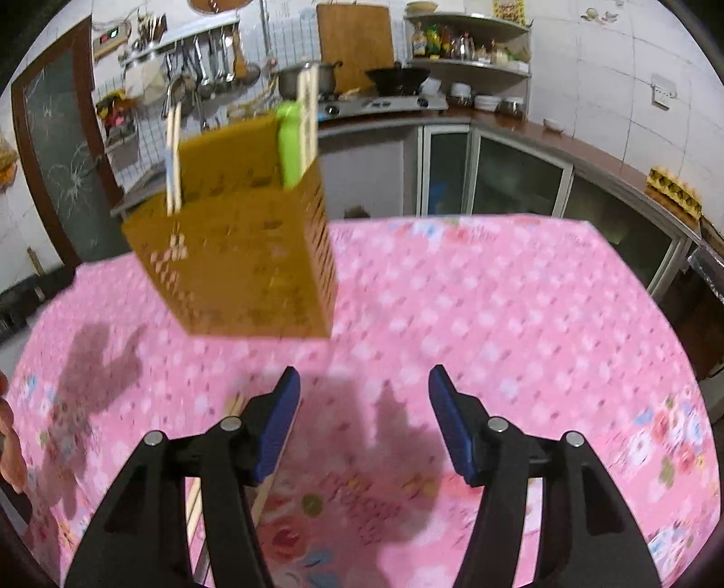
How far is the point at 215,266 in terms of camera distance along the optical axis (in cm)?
17.5

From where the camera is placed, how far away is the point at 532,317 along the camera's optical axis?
220 mm

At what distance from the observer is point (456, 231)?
321mm

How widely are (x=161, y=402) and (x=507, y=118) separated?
1.685m

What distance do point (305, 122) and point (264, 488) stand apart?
9.83 inches

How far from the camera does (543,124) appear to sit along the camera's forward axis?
1.122m

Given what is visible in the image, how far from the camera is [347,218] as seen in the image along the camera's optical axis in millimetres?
1201

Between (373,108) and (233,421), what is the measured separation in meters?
1.144

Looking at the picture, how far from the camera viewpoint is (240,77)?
88.8 centimetres

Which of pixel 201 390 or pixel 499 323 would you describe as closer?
pixel 201 390

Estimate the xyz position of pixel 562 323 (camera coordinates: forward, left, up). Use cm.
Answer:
(21.1, -18.6, -2.4)

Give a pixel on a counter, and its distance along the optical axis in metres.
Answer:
(521, 317), 0.222 metres

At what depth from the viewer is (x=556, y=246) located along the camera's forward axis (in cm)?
29.2

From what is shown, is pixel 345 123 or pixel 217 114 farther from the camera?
pixel 217 114

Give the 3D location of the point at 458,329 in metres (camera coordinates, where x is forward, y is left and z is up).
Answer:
(0.220, -0.079, -0.027)

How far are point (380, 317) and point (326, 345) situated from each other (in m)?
0.051

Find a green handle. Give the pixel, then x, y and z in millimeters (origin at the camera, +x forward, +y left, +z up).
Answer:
[290, 145], at (172, 51, 107)

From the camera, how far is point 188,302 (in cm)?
20.2

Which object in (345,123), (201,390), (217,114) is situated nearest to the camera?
(201,390)
